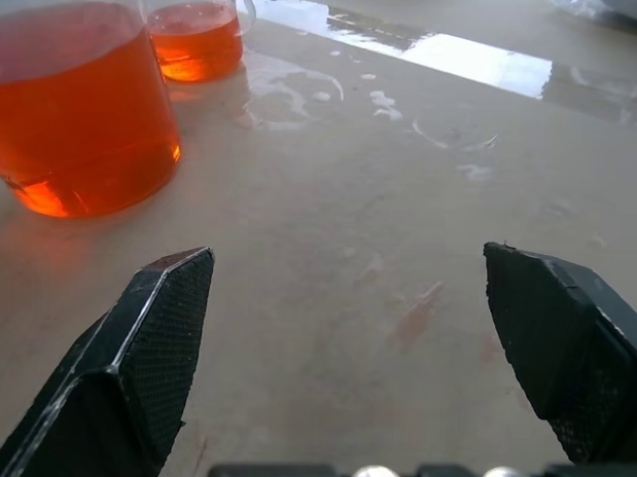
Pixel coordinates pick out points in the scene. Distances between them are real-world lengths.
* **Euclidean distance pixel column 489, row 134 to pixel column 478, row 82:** 0.057 m
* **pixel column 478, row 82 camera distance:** 0.247 m
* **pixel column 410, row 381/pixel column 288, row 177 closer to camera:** pixel column 410, row 381
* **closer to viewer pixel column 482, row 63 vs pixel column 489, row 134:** pixel column 489, row 134
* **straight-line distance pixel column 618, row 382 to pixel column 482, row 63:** 0.253 m
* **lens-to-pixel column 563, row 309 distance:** 0.072 m
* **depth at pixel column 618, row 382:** 0.061 m
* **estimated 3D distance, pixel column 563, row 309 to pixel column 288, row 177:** 0.138 m
